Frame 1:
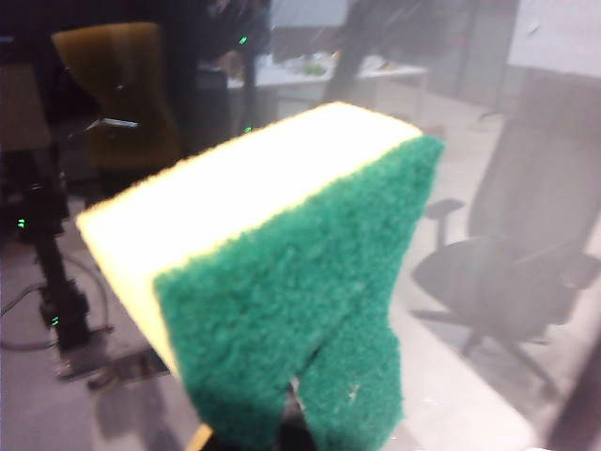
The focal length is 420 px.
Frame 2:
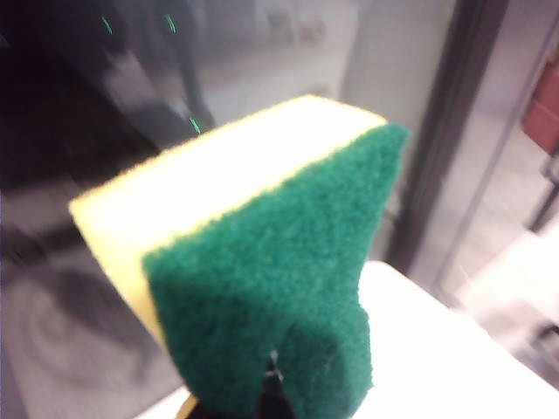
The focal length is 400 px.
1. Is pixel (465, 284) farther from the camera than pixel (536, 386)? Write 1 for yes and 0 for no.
1
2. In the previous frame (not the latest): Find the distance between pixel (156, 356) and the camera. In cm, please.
91.5 centimetres
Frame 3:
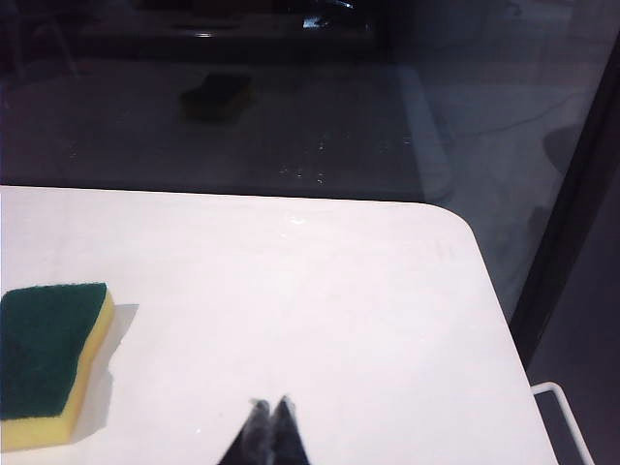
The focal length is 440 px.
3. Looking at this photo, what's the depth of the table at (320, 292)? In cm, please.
35.2 centimetres
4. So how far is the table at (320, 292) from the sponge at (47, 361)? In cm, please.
18.8 centimetres
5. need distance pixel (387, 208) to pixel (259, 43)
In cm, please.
19.9 centimetres
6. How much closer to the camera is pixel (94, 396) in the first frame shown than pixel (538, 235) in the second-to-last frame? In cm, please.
123.2 centimetres
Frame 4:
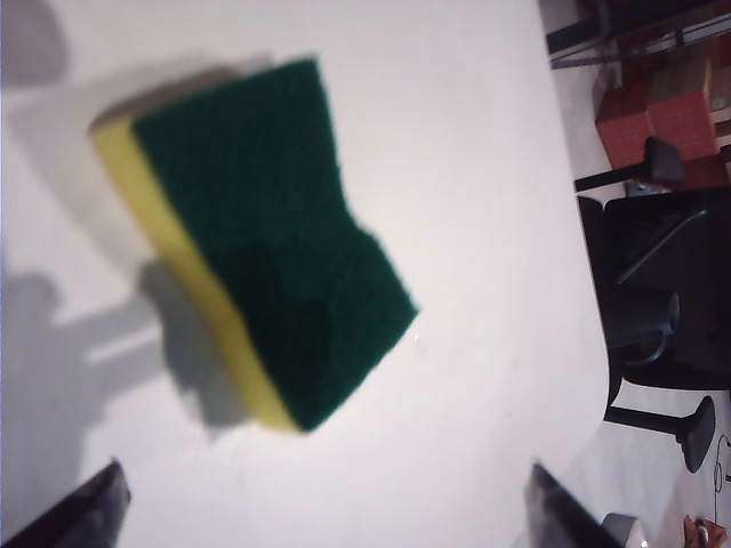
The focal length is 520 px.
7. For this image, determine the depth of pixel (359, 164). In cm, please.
23.0 centimetres
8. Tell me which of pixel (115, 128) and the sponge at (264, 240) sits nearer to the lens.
pixel (115, 128)
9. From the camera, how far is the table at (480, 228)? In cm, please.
30.5 centimetres
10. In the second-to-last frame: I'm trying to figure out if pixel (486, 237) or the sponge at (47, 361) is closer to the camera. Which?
the sponge at (47, 361)
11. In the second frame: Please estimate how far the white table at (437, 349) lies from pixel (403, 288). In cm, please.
14.9 centimetres
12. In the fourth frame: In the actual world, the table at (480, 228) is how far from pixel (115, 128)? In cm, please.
21.4 centimetres
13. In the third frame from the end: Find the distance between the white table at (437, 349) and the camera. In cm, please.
75.9 centimetres
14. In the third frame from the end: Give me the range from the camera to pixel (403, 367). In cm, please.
73.0 centimetres
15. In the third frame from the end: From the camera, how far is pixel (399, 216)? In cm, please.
97.5 centimetres
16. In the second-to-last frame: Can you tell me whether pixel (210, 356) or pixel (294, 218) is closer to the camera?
pixel (210, 356)
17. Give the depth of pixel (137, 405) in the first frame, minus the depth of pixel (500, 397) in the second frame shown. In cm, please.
11.9 centimetres
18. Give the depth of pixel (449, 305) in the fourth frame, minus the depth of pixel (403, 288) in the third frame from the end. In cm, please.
-59.5 centimetres
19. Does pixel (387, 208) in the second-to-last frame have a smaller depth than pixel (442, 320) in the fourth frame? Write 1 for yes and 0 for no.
0
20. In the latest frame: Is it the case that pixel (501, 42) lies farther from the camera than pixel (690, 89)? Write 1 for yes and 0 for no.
0
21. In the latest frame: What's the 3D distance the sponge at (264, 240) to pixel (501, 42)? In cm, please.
25.9 centimetres
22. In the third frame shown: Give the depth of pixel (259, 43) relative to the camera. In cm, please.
38.5 centimetres
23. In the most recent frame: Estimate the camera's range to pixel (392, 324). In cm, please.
19.2 centimetres
